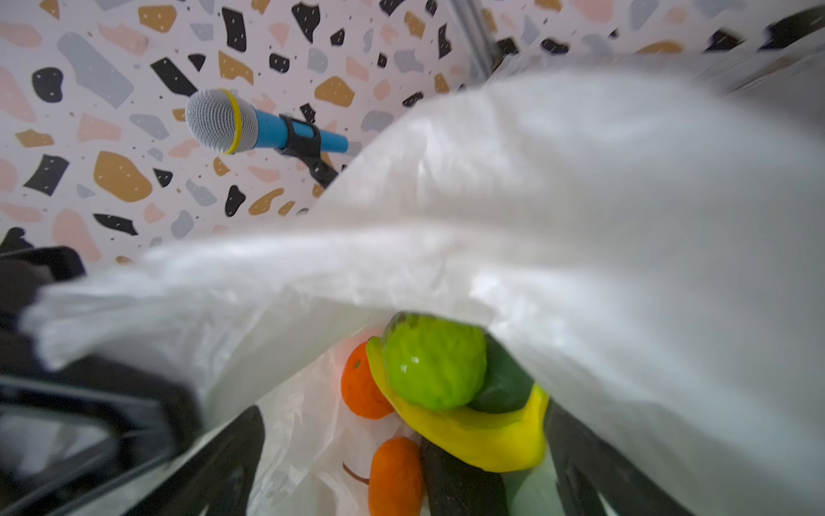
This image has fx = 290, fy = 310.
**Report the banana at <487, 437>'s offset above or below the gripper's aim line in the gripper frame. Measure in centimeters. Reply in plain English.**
The gripper's vertical error to the banana at <487, 437>, expressed in its own frame, is 9.5 cm down.

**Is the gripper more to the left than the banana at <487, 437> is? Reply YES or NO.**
YES.

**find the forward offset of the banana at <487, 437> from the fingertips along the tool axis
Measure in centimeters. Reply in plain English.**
Along where the gripper points, the separation between its tips and the banana at <487, 437> is 5.4 cm.

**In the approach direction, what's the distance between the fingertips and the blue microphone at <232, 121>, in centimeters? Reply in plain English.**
The blue microphone at <232, 121> lies ahead of the gripper tips, along the gripper axis, by 21.1 cm.

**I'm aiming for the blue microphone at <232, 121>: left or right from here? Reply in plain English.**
To bring the tool in line with the blue microphone at <232, 121>, nudge it left.

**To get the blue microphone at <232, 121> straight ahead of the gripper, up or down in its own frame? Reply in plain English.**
In gripper coordinates, the vertical direction toward the blue microphone at <232, 121> is up.

